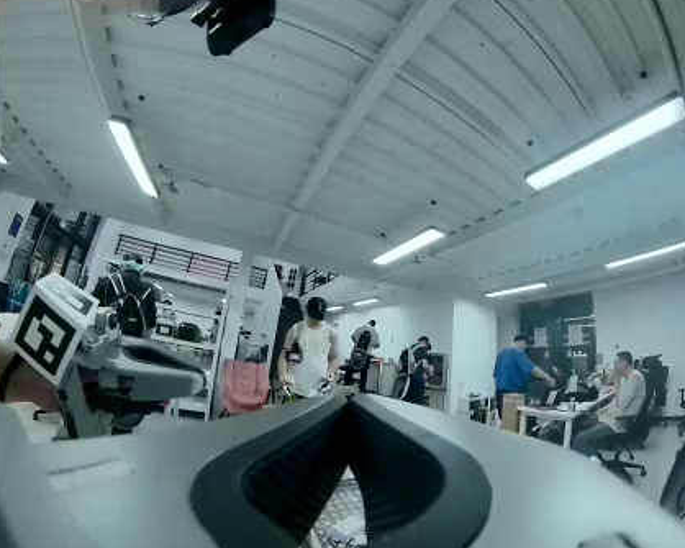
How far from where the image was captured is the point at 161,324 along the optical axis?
115.10 inches

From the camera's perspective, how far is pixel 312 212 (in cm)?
300.7

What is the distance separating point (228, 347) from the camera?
356.8 cm

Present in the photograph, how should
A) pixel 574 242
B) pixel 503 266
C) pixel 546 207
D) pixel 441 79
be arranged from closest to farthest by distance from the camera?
pixel 441 79
pixel 546 207
pixel 574 242
pixel 503 266

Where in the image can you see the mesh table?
(328,527)

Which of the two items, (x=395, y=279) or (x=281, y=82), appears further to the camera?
(x=395, y=279)

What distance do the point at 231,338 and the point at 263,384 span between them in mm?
873

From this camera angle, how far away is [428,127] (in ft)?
5.287

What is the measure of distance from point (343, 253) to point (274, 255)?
120.4 cm

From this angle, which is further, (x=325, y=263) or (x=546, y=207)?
(x=325, y=263)

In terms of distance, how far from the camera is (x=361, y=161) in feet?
6.863

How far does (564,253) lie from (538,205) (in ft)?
5.976

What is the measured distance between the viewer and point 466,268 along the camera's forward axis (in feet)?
13.873

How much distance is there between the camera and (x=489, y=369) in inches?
167.67

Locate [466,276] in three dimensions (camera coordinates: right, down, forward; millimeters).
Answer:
(2445, 49, 4555)

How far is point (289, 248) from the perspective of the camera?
4288 mm

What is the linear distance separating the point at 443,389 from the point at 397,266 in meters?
2.342

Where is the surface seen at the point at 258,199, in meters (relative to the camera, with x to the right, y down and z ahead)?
(-0.970, -0.854, 2.698)
